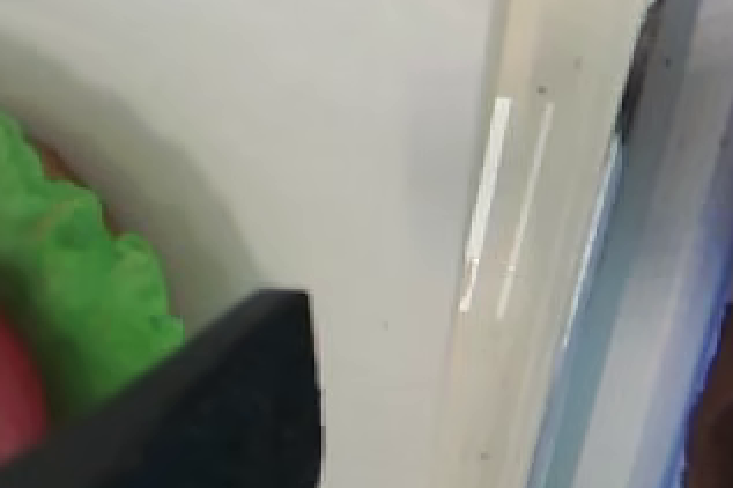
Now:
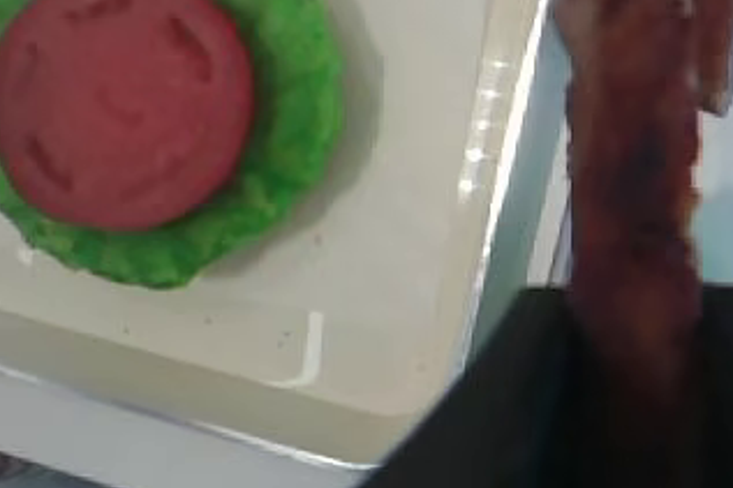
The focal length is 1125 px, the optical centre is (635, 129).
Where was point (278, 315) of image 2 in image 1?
out of view
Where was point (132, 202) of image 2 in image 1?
out of view
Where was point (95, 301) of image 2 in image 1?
out of view
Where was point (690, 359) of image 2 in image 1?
on the gripper
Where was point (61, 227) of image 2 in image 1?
out of view
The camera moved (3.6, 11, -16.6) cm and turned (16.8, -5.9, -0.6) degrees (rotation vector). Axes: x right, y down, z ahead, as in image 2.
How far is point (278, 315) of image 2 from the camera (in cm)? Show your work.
Same point in image 1: out of view, so can't triangulate
Depth by eye: about 36.2 cm
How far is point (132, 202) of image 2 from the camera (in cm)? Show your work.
Same point in image 1: out of view, so can't triangulate
Depth by eye: about 33.5 cm
